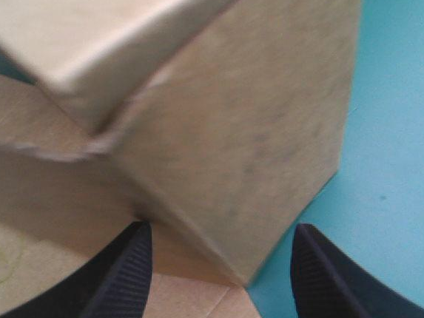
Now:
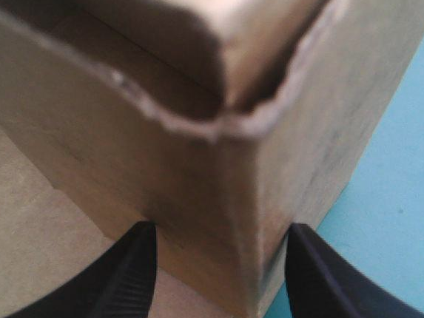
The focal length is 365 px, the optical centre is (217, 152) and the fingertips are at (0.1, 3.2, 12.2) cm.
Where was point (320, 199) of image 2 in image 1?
[284, 184]
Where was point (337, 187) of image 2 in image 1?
[314, 175]
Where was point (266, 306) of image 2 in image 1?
[250, 268]
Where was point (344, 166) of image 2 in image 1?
[309, 158]
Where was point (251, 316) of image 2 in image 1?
[233, 279]
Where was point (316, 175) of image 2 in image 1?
[254, 167]
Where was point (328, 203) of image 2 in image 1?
[305, 187]
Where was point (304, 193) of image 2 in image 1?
[243, 180]
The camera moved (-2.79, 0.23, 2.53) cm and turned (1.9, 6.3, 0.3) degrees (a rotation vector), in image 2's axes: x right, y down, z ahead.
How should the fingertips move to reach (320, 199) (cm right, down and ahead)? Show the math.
Match in image 1: (284, 184)
Lens distortion: small
With the camera's turn undone = (284, 184) rotated by (-1.9, -6.3, -0.3) degrees = (244, 195)
Parallax in x = 244 - 320 = -76 px
Pixels from centre = 244 - 217 = 27 px
Depth = (focal length * move right - pixels from centre * move ahead) / parallax = (365 * (-2.79) - 27 * 2.53) / (-76) = (-1018.35 - 68.31) / (-76) = -1086.66 / (-76) = 14.3 cm
Right of the camera = (x - centre x) * depth / focal length = (320 - 217) * 14.3 / 365 = 4.0 cm
Down from the camera = (y - centre y) * depth / focal length = (199 - 152) * 14.3 / 365 = 1.8 cm
Offset = (right, down, depth) - fingertips = (4.0, 1.8, 14.3) - (0.1, 3.2, 12.2) = (3.9, -1.4, 2.1) cm
Is that point where the fingertips would close? no
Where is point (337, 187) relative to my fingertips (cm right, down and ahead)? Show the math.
Match in image 1: (314, 175)
Lens distortion: small
With the camera's turn undone = (314, 175) rotated by (-1.9, -6.3, -0.3) degrees = (272, 186)
Parallax in x = 272 - 337 = -65 px
Pixels from centre = 272 - 217 = 55 px
Depth = (focal length * move right - pixels from centre * move ahead) / parallax = (365 * (-2.79) - 55 * 2.53) / (-65) = (-1018.35 - 139.15) / (-65) = -1157.5 / (-65) = 17.8 cm
Right of the camera = (x - centre x) * depth / focal length = (337 - 217) * 17.8 / 365 = 5.9 cm
Down from the camera = (y - centre y) * depth / focal length = (187 - 152) * 17.8 / 365 = 1.7 cm
Offset = (right, down, depth) - fingertips = (5.9, 1.7, 17.8) - (0.1, 3.2, 12.2) = (5.8, -1.5, 5.6) cm
Is that point where the fingertips would close? no
